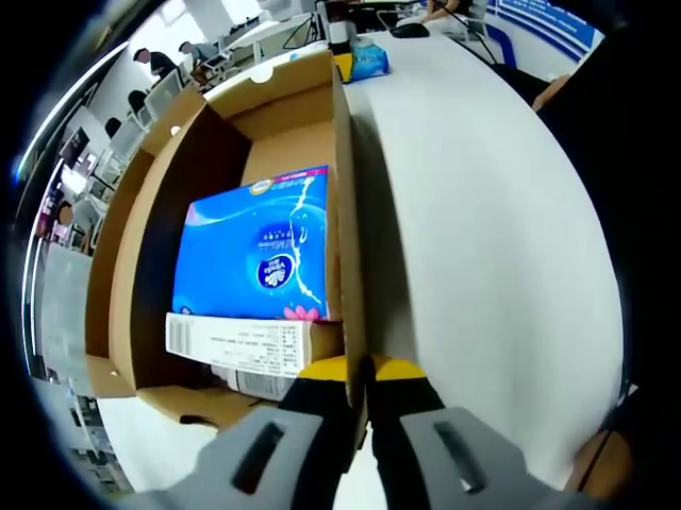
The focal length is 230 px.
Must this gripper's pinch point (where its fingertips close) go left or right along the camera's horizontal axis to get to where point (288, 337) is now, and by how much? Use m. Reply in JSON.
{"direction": "left", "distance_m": 0.028}

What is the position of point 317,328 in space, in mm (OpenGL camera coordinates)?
(-18, -34, -103)

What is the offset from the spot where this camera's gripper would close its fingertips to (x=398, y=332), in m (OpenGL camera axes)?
(0.034, -0.002, -0.026)

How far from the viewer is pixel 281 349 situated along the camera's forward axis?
9.5 centimetres

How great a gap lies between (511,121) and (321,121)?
0.241m

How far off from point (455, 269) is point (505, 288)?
0.147ft

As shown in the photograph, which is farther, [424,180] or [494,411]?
[424,180]

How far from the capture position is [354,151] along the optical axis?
0.211 meters

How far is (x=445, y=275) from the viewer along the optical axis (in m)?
0.157

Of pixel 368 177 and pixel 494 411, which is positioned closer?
pixel 494 411

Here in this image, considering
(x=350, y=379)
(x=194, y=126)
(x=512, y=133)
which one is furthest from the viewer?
(x=512, y=133)

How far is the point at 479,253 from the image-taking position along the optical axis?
0.156m

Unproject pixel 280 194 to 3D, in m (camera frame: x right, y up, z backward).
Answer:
(-0.046, 0.039, -0.130)

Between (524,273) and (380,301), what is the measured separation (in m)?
0.120

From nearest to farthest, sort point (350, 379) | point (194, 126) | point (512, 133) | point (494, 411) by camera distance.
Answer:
point (350, 379)
point (494, 411)
point (194, 126)
point (512, 133)

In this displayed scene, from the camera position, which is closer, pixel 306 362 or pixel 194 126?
pixel 306 362

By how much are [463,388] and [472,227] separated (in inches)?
4.90

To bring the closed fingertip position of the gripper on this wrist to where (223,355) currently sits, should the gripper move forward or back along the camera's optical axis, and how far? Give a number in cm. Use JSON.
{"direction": "back", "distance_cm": 2.6}

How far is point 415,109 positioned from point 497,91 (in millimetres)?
160

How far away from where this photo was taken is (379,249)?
6.81 inches

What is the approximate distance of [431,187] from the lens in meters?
0.182

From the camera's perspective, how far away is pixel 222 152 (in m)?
0.203

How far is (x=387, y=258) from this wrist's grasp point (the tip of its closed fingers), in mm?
73

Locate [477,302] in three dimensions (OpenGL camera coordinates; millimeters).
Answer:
(90, -32, -145)

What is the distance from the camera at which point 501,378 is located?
122 millimetres

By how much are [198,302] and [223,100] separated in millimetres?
217

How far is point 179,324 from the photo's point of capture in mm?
110
